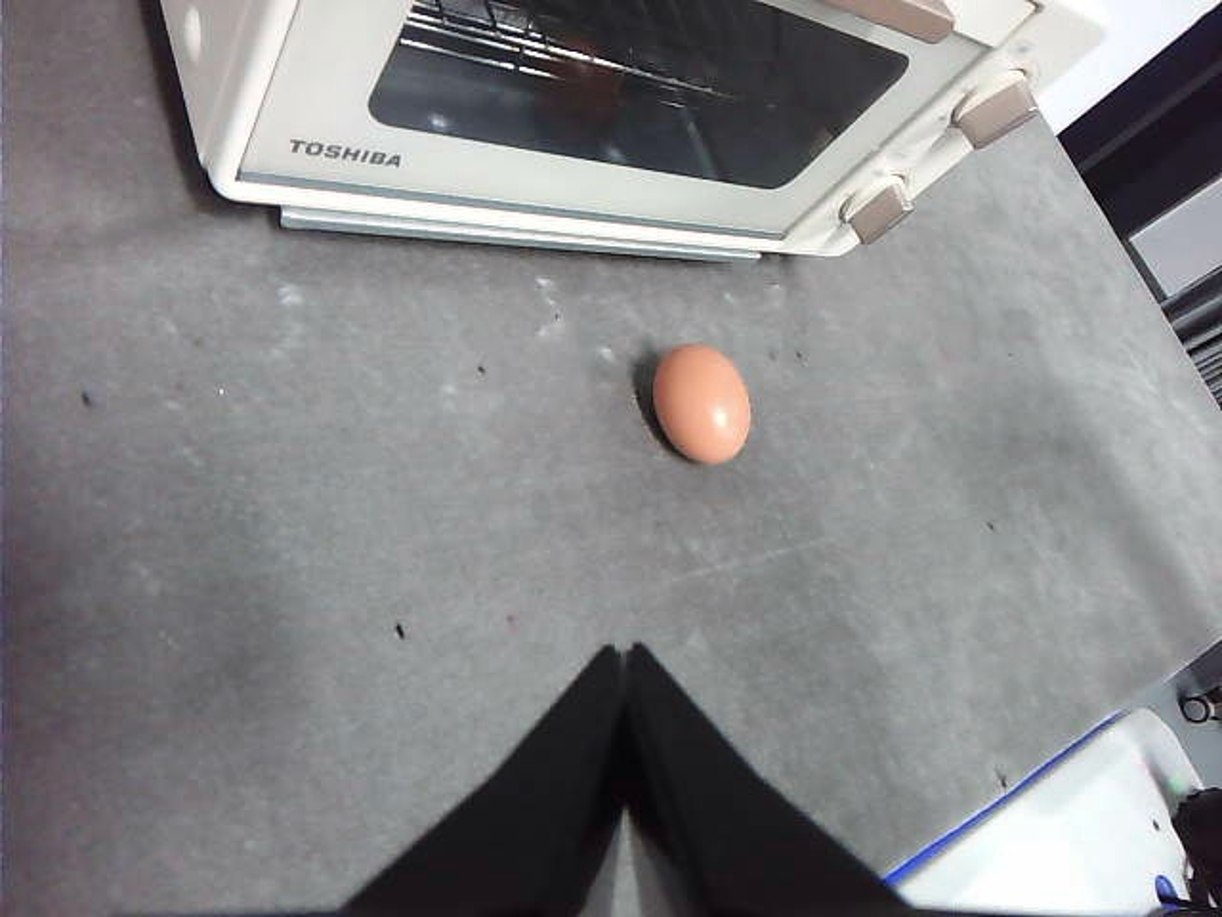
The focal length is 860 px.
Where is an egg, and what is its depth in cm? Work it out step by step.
Position in the image: (701, 405)
Endpoints: (701, 344), (701, 461)
Span in pixels = 461 - 344 = 117 px
Physical span ≈ 5.8 cm
Depth = focal length · physical span / span in pixels = 860 · 5.8 / 117 = 42.6 cm
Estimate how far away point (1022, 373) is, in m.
0.667
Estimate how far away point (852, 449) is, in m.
0.500
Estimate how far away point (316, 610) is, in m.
0.288
